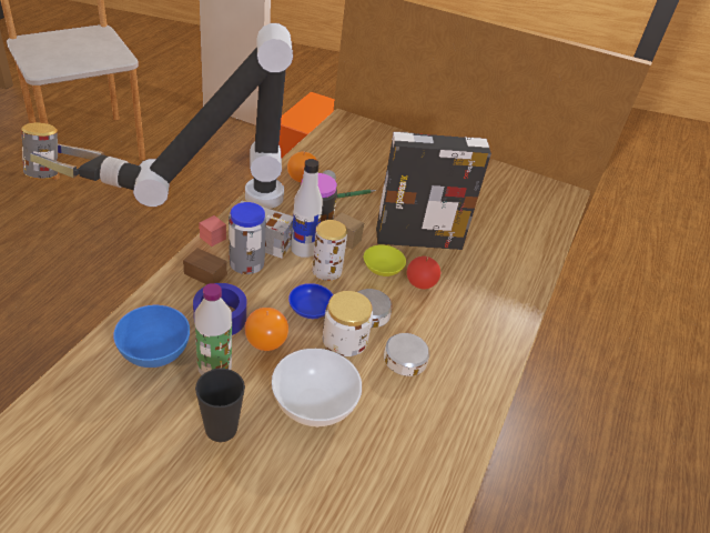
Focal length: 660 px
Tell me how far into the scene the can at (328, 250) sits, measured from the camera. Use cm. Number only. Answer: 138
For point (455, 422) and the bowl at (384, 260), which is farther from the camera? Answer: bowl at (384, 260)
how far away is the bowl at (384, 260) from the can at (328, 250)
Use cm. Number only. Answer: 18
Give me the depth of the cube at (212, 231). Use cm. Number only. Answer: 145
Between point (417, 224) and point (135, 461), what's closest to the camera? Answer: point (135, 461)
